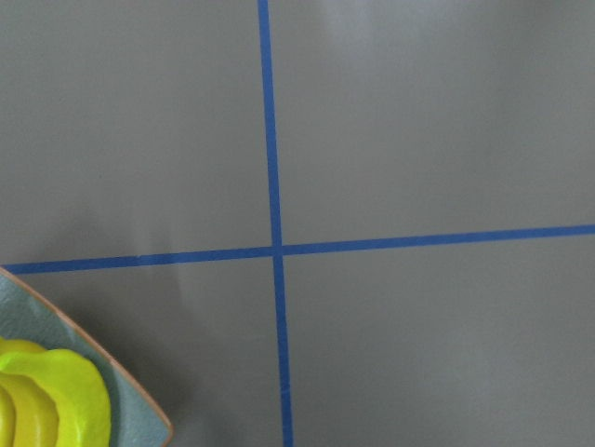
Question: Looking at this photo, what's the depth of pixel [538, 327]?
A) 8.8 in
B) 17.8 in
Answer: B)

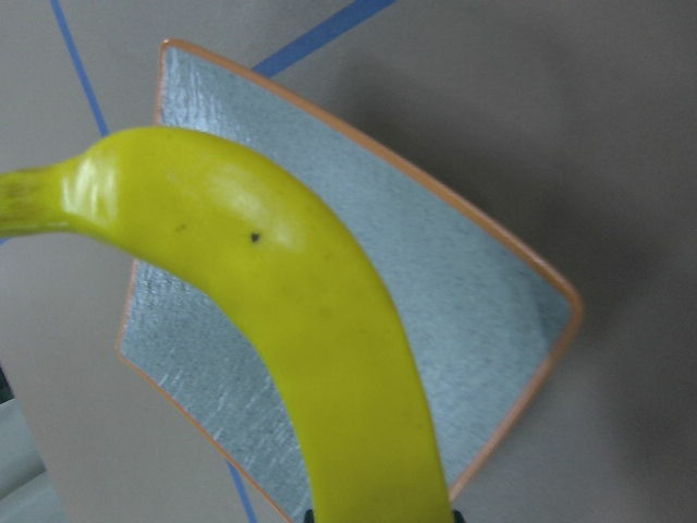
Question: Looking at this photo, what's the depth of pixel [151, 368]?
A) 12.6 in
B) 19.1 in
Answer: A)

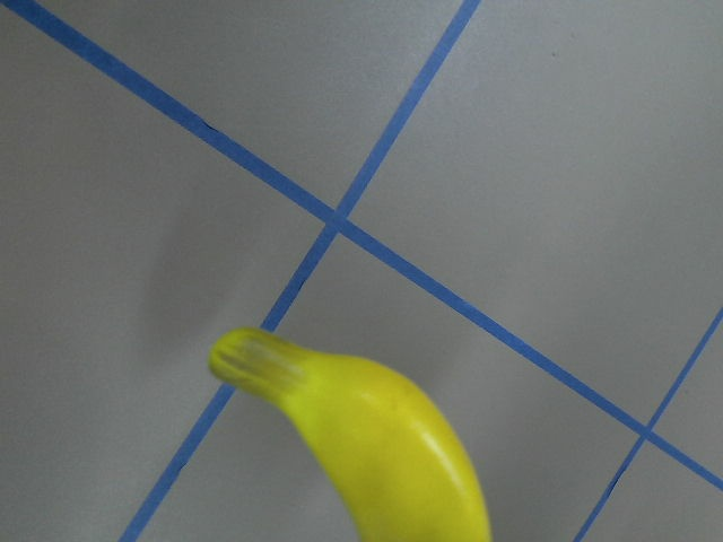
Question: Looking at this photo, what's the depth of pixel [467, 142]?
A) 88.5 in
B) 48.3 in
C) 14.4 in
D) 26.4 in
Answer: C)

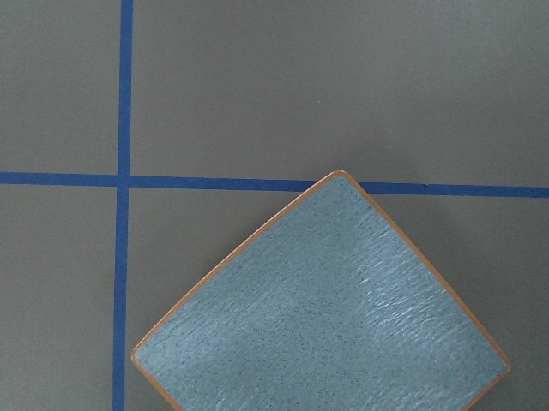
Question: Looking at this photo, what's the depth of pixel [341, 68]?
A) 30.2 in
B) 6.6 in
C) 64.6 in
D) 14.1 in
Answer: D)

